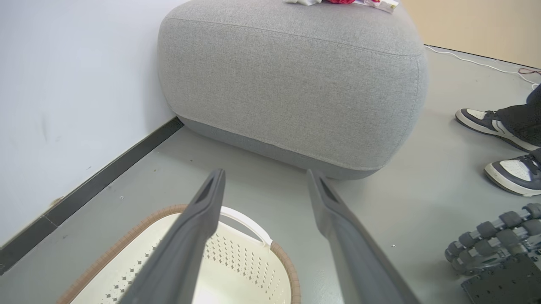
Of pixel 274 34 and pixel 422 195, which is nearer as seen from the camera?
pixel 274 34

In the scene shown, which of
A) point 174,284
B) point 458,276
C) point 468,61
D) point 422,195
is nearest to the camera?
point 174,284

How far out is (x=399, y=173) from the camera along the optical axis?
0.56 meters

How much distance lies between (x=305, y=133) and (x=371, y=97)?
12.9 centimetres

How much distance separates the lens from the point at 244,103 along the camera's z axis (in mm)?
406

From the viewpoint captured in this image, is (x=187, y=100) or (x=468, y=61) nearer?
(x=187, y=100)

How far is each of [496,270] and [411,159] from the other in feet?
1.23

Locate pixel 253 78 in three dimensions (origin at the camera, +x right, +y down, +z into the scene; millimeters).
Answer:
(-30, -121, 369)

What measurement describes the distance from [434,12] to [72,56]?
209.1 cm

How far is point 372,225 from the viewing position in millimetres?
441

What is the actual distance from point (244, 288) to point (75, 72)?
477 millimetres

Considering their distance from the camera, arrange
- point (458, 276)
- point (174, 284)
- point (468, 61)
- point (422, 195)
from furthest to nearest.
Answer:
point (468, 61)
point (422, 195)
point (458, 276)
point (174, 284)

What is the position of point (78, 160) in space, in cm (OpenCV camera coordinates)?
(-39.4, 2.7, 41.1)

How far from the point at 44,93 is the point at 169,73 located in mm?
212

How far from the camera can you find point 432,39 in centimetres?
156.8

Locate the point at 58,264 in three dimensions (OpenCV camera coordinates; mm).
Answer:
(-385, 214, 351)

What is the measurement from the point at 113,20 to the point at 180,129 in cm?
32.9

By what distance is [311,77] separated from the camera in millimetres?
330

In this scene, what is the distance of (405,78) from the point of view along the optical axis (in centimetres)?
29.7

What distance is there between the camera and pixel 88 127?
0.41 m

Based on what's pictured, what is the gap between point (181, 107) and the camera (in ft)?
1.66

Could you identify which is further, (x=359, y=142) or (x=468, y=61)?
(x=468, y=61)

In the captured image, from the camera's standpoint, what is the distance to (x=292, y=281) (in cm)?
21.6
